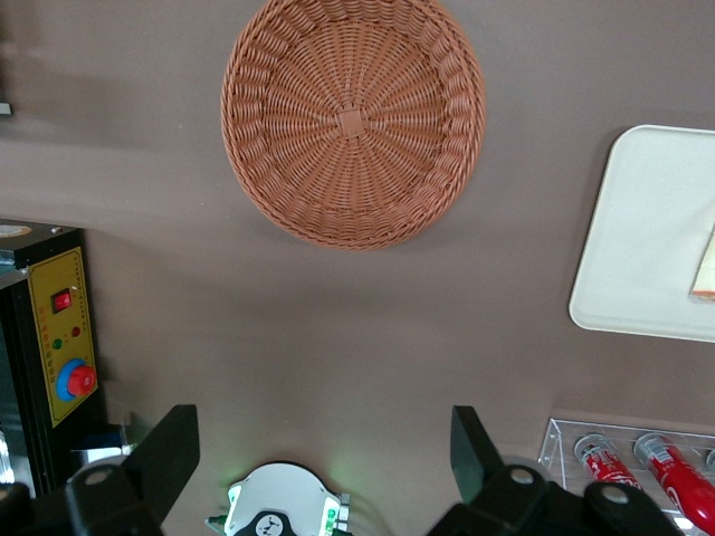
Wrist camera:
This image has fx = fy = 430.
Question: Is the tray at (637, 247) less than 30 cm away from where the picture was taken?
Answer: no

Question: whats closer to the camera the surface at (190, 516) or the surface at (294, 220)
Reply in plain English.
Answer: The surface at (294, 220), I think.

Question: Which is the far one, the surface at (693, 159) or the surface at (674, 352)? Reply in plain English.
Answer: I think the surface at (674, 352).

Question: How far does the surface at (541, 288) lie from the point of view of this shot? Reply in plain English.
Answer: That's 58.1 cm.

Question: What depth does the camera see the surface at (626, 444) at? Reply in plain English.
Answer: About 65.1 cm from the camera.

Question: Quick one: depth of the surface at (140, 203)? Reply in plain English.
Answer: Depth: 58.0 cm.

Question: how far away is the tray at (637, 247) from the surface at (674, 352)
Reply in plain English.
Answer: Close to 17.1 cm.

